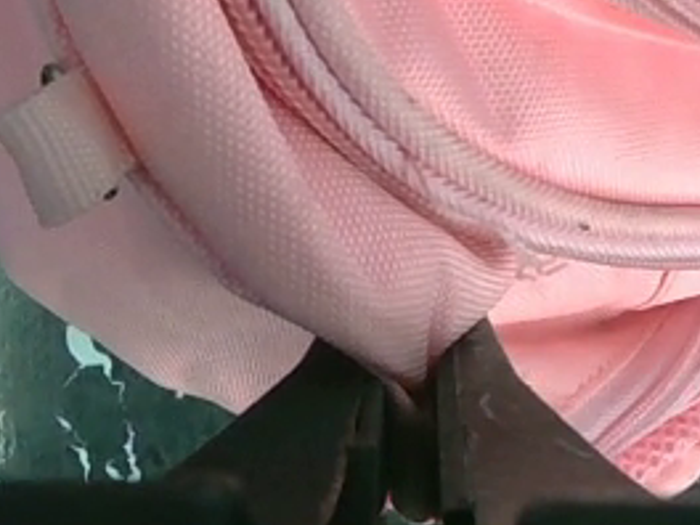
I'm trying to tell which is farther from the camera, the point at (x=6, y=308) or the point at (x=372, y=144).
the point at (x=6, y=308)

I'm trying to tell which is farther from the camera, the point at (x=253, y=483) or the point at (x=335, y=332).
the point at (x=335, y=332)

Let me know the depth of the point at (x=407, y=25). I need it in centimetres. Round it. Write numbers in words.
eleven centimetres

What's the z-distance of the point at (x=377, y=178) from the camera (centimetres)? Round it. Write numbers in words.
eleven centimetres

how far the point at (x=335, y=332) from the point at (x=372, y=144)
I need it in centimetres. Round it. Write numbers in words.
two centimetres

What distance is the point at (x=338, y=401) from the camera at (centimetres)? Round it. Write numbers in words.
ten centimetres

